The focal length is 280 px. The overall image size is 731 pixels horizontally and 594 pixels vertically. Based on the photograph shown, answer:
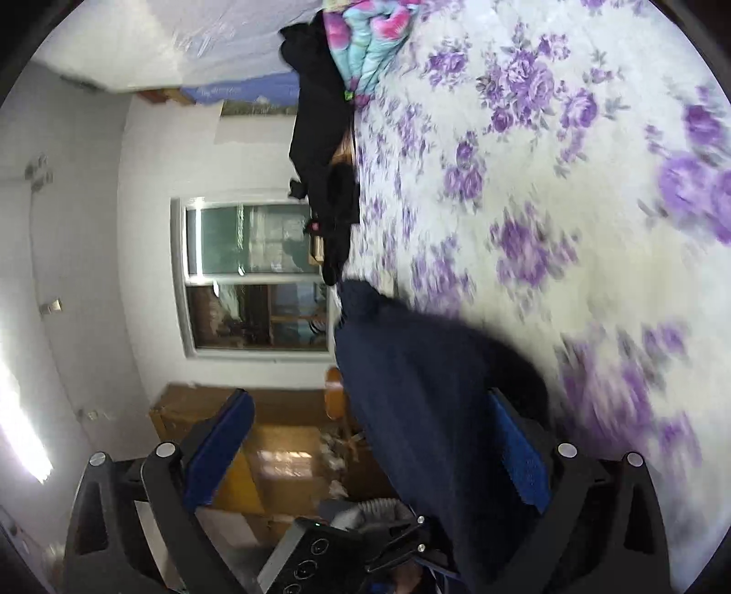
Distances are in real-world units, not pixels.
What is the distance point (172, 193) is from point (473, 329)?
2.073 metres

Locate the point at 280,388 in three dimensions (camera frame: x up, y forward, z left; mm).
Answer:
(-587, 1994, 653)

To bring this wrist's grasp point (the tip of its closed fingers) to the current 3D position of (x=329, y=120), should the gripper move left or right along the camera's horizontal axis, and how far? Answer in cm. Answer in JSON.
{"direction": "left", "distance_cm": 9.2}

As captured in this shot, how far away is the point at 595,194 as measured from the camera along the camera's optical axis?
0.232 feet

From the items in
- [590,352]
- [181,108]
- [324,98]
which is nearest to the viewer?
[590,352]

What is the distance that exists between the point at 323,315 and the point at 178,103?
6.359 feet

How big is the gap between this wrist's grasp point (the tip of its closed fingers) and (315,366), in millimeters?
1979

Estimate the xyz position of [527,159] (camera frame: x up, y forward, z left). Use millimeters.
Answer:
(72, 104, -76)

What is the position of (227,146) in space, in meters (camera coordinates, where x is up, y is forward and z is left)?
(1.064, 1.444, 0.915)

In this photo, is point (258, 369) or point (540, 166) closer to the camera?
point (540, 166)

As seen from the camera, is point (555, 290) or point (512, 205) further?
point (512, 205)

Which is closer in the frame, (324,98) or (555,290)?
(555,290)

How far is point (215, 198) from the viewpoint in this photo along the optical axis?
61.44 inches

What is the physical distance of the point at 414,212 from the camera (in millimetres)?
251

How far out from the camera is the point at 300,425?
1.671 metres

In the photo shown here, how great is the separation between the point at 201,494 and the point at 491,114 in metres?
0.218

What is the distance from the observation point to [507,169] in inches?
4.74

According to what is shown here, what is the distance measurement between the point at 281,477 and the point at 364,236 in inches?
78.59

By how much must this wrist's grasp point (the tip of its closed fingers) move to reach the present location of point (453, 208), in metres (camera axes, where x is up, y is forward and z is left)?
(0.107, 0.052, -0.059)

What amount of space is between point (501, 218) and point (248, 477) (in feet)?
7.240

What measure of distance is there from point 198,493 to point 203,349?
2.280 meters

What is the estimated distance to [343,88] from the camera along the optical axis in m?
0.444

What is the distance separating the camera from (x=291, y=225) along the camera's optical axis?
6.010 feet

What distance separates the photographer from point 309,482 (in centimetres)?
178.0

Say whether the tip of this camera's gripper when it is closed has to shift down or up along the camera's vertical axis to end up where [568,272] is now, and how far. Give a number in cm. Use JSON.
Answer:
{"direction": "up", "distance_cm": 5.1}

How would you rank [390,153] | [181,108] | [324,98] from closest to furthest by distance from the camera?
1. [390,153]
2. [324,98]
3. [181,108]

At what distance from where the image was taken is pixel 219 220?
1.717 m
